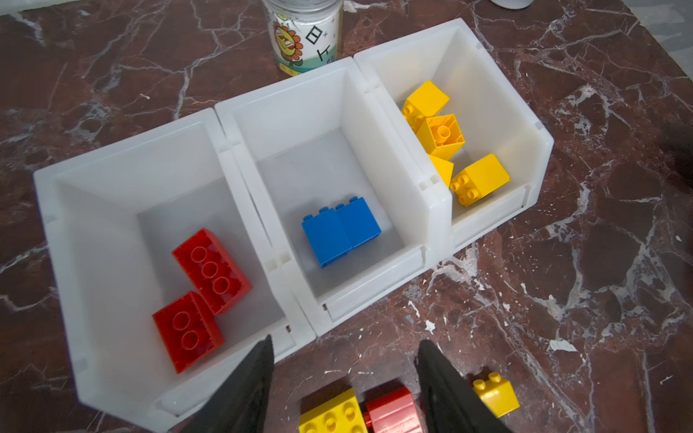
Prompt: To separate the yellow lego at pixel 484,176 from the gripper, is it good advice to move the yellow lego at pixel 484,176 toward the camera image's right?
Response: yes

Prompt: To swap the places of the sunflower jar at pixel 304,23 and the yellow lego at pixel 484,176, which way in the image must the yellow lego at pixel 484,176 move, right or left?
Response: left

